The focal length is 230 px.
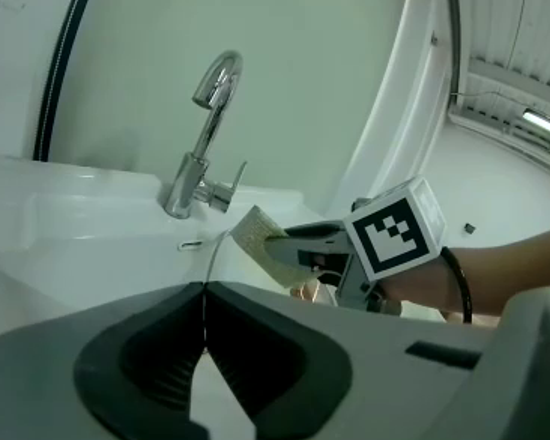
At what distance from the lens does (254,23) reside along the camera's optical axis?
47.4cm

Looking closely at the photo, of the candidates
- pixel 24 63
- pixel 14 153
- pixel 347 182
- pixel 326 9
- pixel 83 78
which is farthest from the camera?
pixel 347 182

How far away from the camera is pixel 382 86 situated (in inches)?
52.54

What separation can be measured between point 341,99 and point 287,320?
1.15m

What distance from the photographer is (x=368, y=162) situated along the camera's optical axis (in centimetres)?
145.4

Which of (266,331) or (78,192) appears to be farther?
(78,192)

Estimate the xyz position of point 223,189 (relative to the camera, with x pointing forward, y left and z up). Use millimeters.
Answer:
(360, 82, 48)

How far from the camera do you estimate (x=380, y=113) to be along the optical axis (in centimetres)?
137.4

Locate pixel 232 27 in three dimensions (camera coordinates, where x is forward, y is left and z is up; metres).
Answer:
(0.435, 0.075, 0.472)

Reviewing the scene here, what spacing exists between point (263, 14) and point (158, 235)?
2.068 ft

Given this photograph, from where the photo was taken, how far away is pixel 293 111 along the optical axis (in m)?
0.79

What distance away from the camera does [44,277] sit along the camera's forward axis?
0.18m

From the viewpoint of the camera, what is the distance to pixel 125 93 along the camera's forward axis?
339 mm

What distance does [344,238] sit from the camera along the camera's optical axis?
0.848ft

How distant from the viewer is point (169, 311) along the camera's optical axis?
0.07m

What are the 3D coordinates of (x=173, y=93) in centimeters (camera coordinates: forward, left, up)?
(42.0, 21.6, 28.4)

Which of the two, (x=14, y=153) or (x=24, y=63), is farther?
(x=14, y=153)

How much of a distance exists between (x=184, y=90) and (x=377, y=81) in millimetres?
1312

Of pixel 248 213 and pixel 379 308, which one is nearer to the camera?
pixel 379 308

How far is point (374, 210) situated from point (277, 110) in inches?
24.48

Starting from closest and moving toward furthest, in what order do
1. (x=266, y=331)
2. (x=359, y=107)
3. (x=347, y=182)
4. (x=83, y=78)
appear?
(x=266, y=331) → (x=83, y=78) → (x=359, y=107) → (x=347, y=182)

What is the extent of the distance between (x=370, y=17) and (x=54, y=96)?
137.4cm

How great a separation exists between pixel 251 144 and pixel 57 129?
0.55 m
